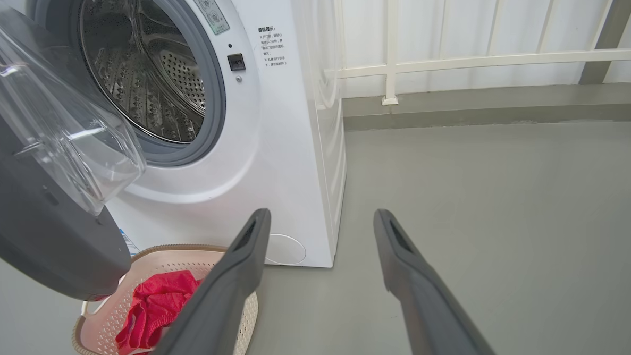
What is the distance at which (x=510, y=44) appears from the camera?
996 millimetres

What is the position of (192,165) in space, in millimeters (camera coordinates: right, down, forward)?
(-225, -22, 475)

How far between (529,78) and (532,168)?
584mm

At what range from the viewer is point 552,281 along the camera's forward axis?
18.86 inches

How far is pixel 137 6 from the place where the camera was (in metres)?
0.57

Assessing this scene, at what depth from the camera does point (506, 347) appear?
0.41 m

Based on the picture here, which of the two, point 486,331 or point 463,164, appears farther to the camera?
point 463,164

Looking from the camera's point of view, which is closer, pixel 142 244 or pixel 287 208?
pixel 287 208

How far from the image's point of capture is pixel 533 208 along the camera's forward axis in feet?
2.07

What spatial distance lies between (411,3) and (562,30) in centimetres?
57.4

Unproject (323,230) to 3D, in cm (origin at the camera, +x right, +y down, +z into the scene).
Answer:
(1.4, 9.9, 48.9)

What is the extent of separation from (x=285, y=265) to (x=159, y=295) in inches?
9.87

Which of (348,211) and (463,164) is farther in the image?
(463,164)

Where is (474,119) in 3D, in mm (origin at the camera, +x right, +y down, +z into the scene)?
(620, -227, 1018)

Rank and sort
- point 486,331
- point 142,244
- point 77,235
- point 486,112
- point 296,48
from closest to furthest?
1. point 77,235
2. point 296,48
3. point 486,331
4. point 142,244
5. point 486,112

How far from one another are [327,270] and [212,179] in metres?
0.31

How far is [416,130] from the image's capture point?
1040 mm

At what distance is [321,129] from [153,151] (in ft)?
1.05

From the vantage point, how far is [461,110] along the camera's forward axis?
1012 millimetres

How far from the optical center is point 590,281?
0.46 m

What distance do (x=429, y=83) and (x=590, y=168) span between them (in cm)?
65.8

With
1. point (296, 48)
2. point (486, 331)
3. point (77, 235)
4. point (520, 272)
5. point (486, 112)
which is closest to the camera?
point (77, 235)

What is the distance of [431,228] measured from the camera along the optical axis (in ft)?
2.06
